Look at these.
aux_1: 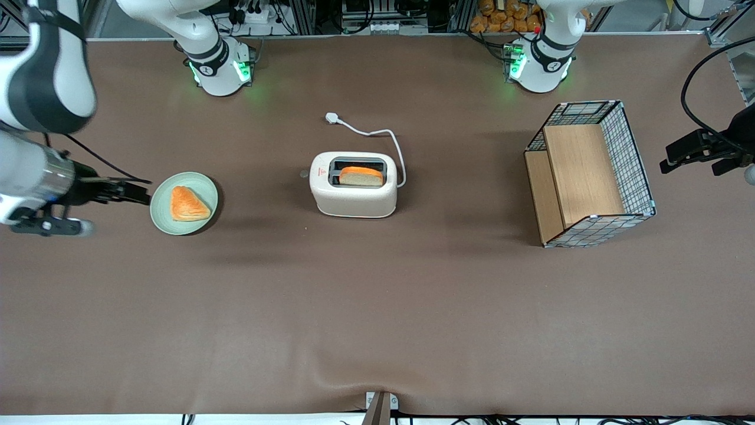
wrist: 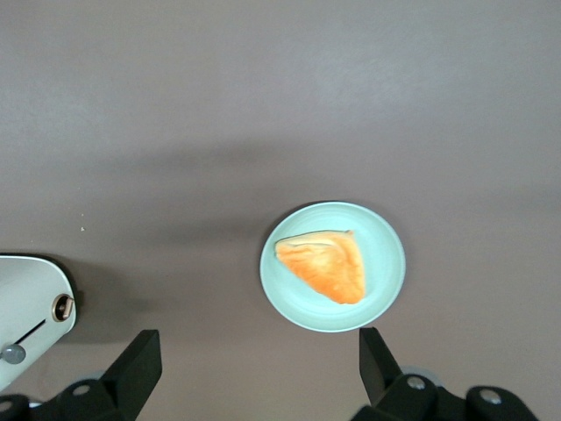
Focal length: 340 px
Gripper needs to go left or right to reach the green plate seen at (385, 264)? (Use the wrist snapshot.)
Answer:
right
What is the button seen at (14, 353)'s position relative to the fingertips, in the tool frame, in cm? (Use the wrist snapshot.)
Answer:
30.2 cm to the left, then 13.9 cm down, then 21.2 cm forward
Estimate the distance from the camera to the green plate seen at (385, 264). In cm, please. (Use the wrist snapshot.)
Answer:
~48.2 cm
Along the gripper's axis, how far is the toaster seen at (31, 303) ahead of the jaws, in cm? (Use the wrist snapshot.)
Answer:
~26.7 cm
